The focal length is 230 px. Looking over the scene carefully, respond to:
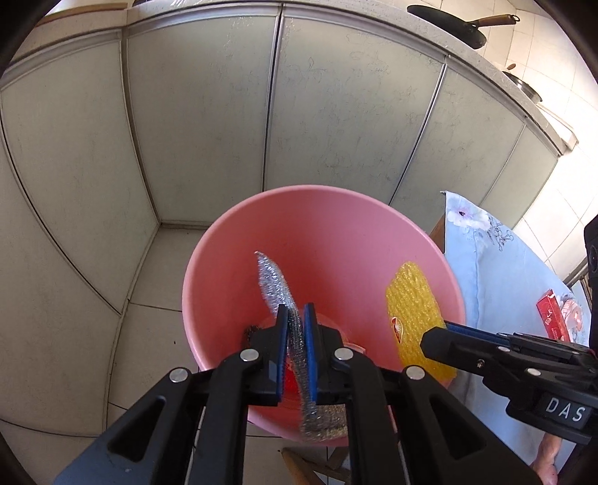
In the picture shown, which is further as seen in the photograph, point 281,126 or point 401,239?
point 281,126

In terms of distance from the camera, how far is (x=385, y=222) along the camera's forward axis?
0.737 feet

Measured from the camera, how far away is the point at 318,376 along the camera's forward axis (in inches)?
2.72

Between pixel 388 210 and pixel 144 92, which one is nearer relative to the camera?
pixel 388 210

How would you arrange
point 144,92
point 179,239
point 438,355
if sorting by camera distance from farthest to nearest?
1. point 179,239
2. point 144,92
3. point 438,355

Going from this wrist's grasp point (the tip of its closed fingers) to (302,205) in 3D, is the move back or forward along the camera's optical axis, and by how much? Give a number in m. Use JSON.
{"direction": "forward", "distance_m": 0.098}

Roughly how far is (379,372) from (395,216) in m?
0.18

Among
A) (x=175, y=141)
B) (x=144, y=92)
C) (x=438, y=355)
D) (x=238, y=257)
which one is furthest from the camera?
(x=175, y=141)

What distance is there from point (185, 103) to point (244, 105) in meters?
0.15

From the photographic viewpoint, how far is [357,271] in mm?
276

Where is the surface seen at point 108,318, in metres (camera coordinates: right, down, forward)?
(-0.489, 0.167, 0.432)

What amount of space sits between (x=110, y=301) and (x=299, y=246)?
21.13 inches

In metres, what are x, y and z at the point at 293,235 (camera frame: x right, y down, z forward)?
(-0.004, -0.020, 0.252)

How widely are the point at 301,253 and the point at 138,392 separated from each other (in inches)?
22.69

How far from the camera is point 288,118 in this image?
472 millimetres

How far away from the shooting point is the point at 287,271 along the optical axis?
28.7 cm

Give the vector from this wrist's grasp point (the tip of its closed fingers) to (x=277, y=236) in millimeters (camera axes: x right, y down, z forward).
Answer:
(-21, -53, 112)

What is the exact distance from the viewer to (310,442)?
0.09 meters

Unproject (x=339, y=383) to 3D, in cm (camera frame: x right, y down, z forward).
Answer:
(1.4, 4.3, 6.7)

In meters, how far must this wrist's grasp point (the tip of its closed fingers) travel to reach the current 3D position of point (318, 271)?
0.17

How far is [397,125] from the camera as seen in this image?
0.47 meters

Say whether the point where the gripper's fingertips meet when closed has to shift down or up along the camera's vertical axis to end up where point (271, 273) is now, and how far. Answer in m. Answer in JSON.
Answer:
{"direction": "up", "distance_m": 0.022}

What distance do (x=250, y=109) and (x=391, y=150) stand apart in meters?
0.37

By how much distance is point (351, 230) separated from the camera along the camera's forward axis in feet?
0.81

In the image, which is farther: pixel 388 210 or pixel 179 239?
pixel 179 239

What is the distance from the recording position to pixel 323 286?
311 millimetres

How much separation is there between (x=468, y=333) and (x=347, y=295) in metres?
0.21
